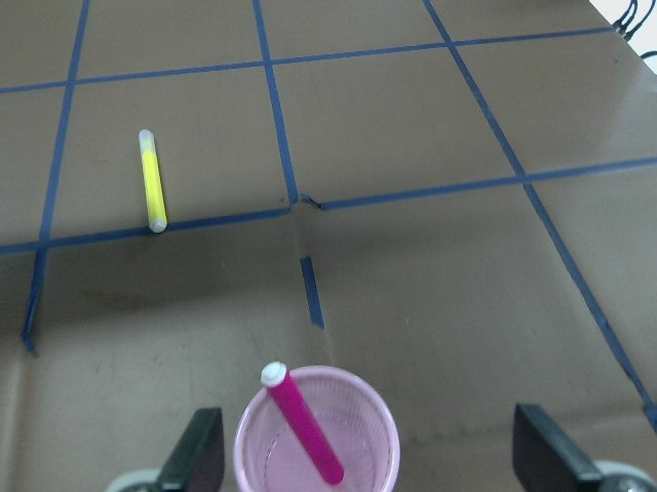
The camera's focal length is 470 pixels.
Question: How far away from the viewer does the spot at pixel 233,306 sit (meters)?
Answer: ~0.409 meters

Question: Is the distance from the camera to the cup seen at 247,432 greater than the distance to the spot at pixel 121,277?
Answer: no

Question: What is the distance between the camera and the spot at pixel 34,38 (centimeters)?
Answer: ~62.2 centimeters

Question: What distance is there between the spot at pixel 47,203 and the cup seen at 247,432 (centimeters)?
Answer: ~34.6 centimeters

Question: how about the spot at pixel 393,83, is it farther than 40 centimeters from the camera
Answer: yes

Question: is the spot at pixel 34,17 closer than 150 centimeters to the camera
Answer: yes

